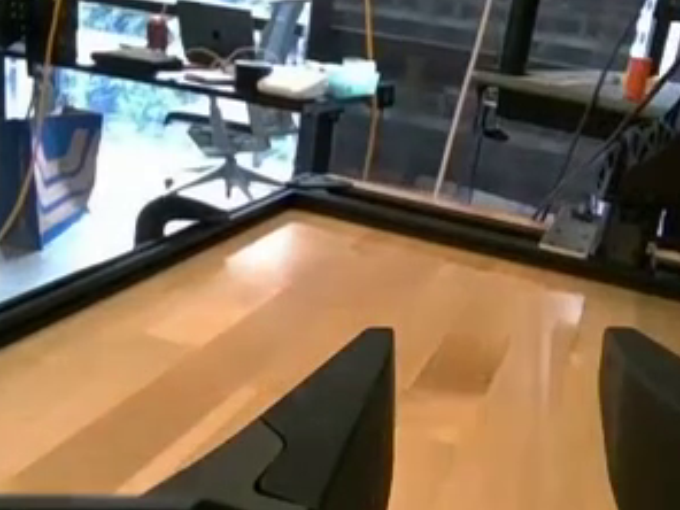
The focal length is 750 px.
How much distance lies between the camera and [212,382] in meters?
0.48

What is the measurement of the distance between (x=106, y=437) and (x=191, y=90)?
2010 mm

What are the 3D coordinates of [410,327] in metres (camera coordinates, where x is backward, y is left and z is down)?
(-0.584, -0.056, 0.057)

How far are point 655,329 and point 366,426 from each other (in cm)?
61.7

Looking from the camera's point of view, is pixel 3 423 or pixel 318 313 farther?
pixel 318 313

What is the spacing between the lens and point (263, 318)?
22.53 inches

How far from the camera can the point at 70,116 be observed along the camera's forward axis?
10.380ft

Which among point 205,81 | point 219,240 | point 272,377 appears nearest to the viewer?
point 272,377

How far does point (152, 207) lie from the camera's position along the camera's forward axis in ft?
2.36

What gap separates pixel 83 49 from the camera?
2588 mm

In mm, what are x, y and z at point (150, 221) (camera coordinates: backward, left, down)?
(-719, 177, -32)

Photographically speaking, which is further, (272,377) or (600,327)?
(600,327)

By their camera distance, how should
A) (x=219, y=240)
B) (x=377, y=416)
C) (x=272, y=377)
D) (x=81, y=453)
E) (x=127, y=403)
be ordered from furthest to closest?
(x=219, y=240) → (x=272, y=377) → (x=127, y=403) → (x=81, y=453) → (x=377, y=416)

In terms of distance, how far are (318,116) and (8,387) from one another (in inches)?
81.85

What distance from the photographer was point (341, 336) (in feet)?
1.82

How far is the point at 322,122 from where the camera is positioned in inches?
99.34

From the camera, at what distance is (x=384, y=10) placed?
3435 millimetres

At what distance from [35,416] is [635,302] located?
0.52 metres

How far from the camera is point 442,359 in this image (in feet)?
1.77

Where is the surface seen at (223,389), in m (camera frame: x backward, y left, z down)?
(-0.470, 0.071, 0.083)

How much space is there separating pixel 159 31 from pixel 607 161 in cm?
243.8

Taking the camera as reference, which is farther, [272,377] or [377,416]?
[272,377]

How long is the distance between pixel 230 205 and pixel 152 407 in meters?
0.36
